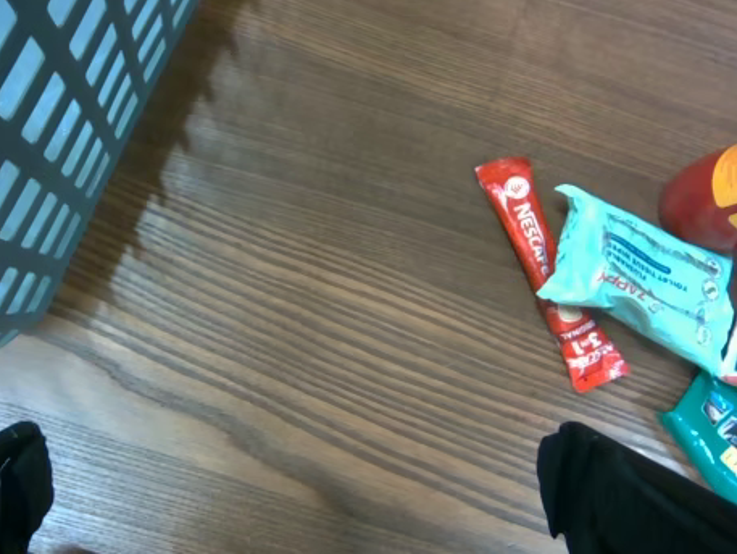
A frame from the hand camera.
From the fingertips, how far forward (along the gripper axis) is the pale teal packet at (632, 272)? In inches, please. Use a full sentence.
Moving straight along its axis, the tool tip reaches the level of the pale teal packet at (632, 272) after 8.0 inches.

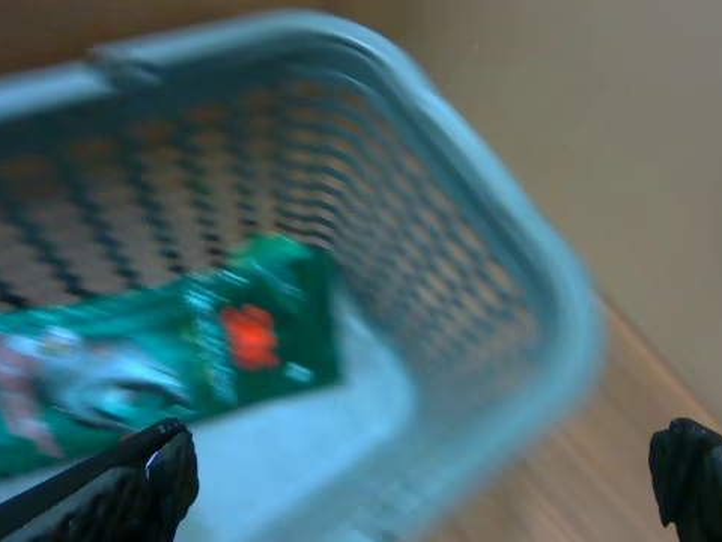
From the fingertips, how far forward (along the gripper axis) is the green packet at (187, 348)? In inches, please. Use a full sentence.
Moving straight along its axis, the tool tip reaches the level of the green packet at (187, 348) after 9.5 inches.

